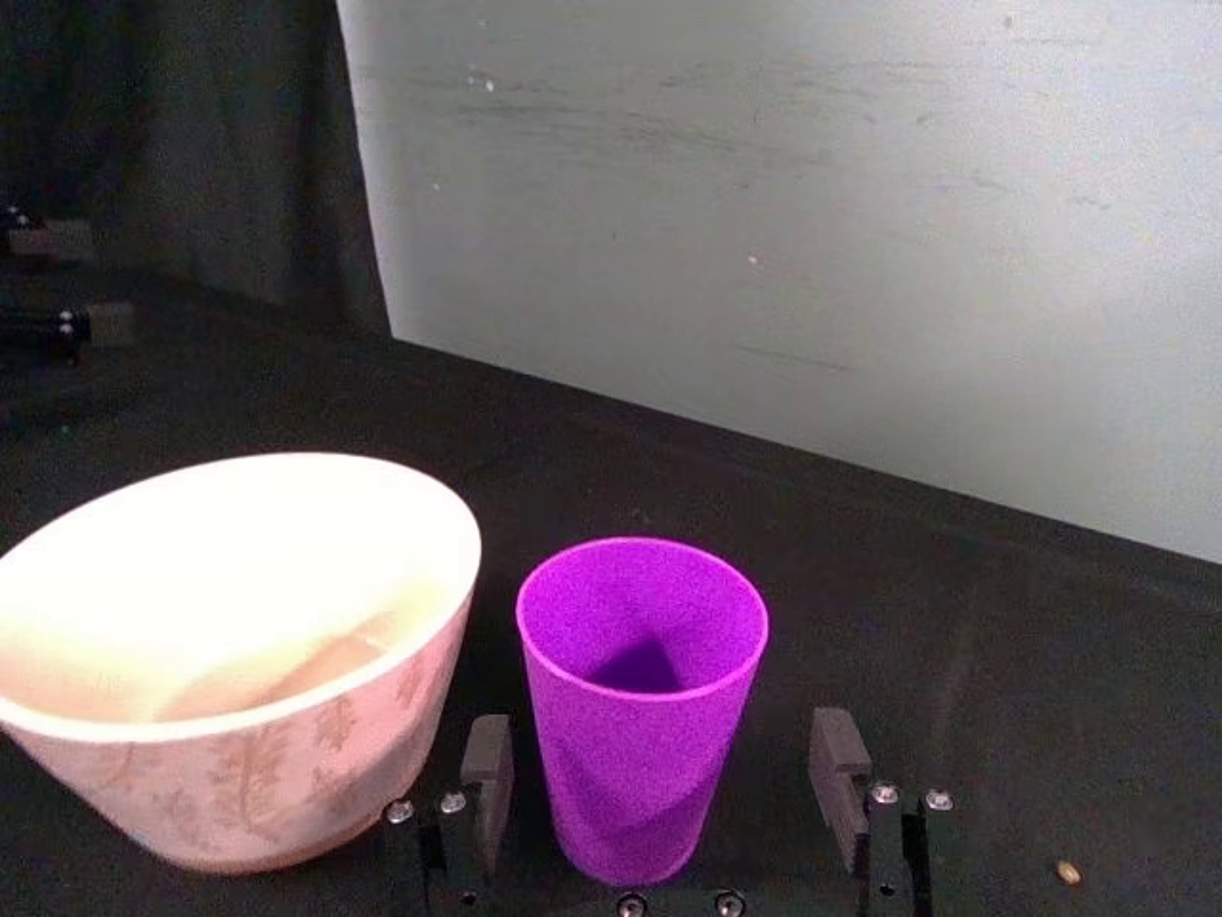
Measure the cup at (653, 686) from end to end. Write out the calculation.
True size: about 9.5 cm
Edge pixels: (628, 538), (684, 866)
Size in the image = sqrt((684 - 628)^2 + (866 - 538)^2) = 333 px
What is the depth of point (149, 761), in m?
0.159
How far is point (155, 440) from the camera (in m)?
0.448
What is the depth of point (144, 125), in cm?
78.3
